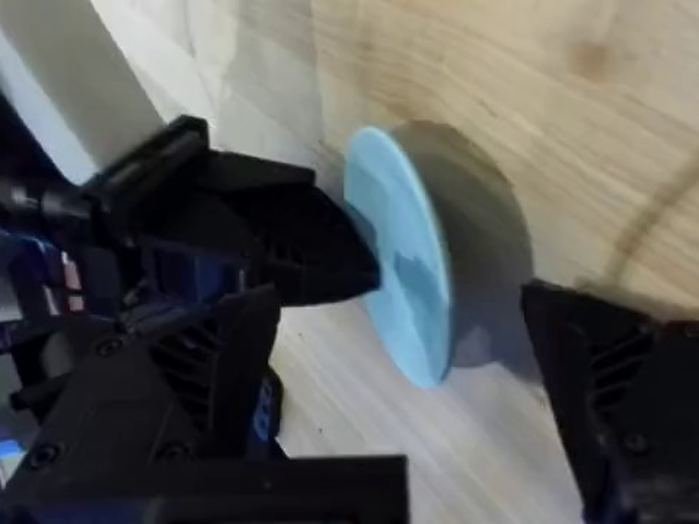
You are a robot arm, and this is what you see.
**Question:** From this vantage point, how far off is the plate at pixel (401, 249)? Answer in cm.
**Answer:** 23.4 cm

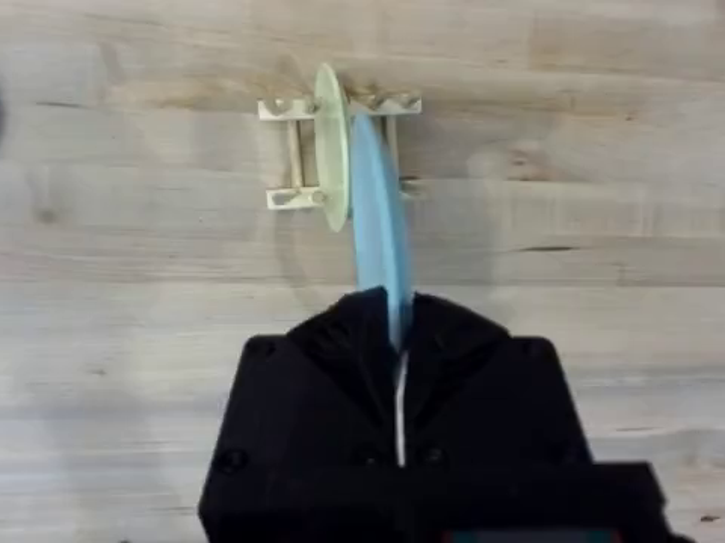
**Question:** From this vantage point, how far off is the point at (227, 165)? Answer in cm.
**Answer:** 44.2 cm

